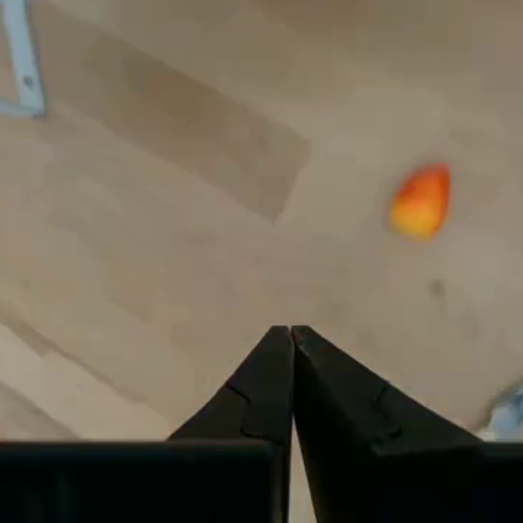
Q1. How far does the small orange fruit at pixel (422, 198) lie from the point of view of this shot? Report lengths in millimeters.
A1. around 217 mm

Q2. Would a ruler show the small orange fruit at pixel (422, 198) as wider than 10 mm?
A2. yes

